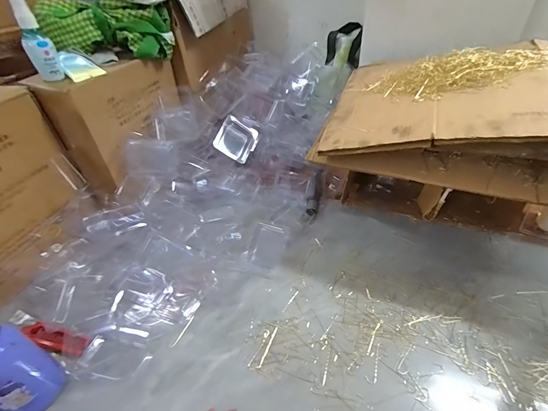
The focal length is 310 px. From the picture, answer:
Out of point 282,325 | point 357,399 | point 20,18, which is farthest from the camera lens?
point 20,18

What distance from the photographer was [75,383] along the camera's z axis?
0.430m

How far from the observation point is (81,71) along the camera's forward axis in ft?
1.966

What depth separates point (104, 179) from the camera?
2.078 ft

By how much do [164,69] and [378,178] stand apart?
55.1cm

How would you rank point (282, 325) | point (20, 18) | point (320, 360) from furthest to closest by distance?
point (20, 18)
point (282, 325)
point (320, 360)

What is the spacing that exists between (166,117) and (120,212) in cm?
23.6

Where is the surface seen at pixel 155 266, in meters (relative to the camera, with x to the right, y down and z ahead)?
(-0.197, 0.107, 0.542)

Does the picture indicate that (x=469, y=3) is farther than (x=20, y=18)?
Yes

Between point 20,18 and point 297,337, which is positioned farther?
point 20,18

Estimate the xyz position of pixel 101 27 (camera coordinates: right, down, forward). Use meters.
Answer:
(-0.333, -0.345, 0.671)

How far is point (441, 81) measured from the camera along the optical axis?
51.5 centimetres

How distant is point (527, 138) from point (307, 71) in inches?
22.98

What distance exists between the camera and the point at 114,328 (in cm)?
48.7

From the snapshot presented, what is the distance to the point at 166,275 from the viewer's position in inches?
21.24

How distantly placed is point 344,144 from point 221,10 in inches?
21.94

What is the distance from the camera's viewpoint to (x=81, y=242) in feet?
2.042

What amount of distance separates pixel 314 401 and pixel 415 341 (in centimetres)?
17.8

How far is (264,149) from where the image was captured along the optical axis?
2.376 feet

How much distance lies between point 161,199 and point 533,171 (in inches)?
25.84

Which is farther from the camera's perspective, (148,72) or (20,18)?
(148,72)

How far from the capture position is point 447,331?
1.455ft

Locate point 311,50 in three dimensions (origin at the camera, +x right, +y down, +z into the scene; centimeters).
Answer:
(10.9, -42.3, 87.4)
